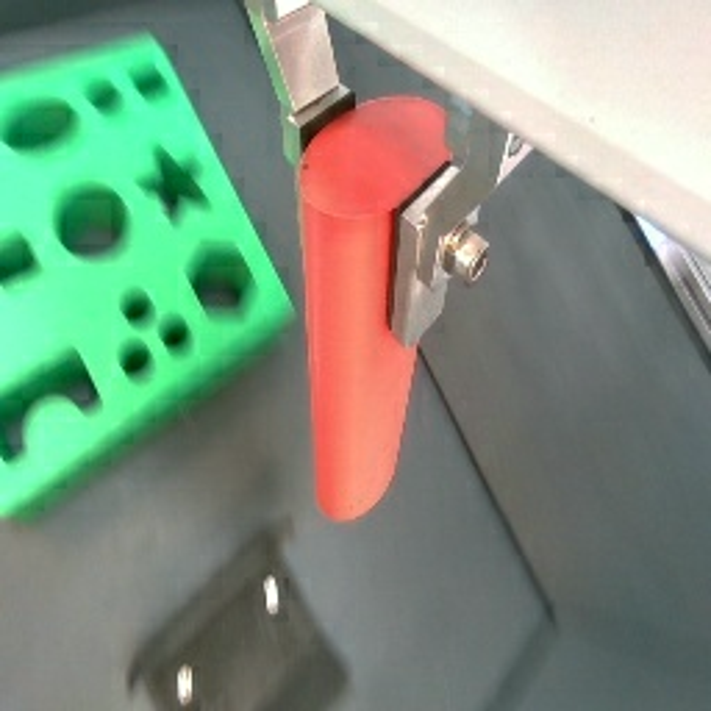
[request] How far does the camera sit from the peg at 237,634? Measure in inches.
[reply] Approx. 13.2 inches
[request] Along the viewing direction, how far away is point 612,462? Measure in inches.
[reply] Approx. 16.1 inches
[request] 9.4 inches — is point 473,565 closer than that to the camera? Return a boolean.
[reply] False
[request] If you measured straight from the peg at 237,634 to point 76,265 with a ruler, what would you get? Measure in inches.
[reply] Approx. 9.6 inches
